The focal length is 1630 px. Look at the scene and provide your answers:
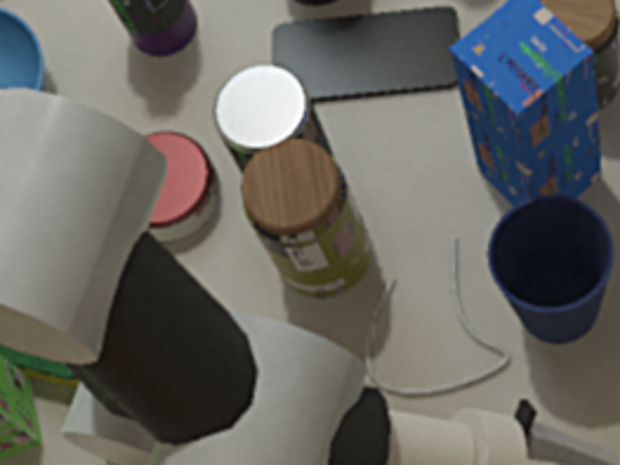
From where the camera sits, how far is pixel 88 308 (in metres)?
0.85

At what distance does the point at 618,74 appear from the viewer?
4.138 feet

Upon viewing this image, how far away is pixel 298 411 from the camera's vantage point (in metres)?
0.91

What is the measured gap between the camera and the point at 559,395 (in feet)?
3.96

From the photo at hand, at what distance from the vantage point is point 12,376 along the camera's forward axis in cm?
125.0

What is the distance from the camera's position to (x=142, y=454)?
3.682ft

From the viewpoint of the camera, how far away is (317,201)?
1149mm

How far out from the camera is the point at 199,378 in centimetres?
89.4

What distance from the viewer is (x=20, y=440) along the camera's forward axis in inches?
49.09
